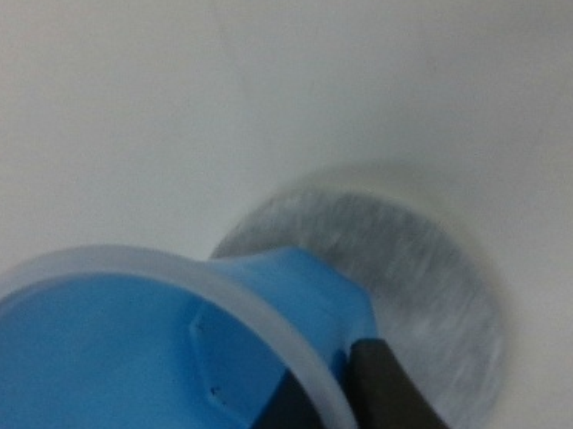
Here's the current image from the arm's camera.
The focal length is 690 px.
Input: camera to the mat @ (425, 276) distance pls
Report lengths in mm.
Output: 191 millimetres
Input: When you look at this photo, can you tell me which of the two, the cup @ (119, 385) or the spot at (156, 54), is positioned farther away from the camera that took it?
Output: the spot at (156, 54)
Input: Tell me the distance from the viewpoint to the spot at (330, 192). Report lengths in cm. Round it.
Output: 20 centimetres
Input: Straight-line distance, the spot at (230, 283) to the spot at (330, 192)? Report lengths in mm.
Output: 41 millimetres
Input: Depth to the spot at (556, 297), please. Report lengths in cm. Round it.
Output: 19 centimetres
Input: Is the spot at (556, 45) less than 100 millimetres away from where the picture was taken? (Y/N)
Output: N
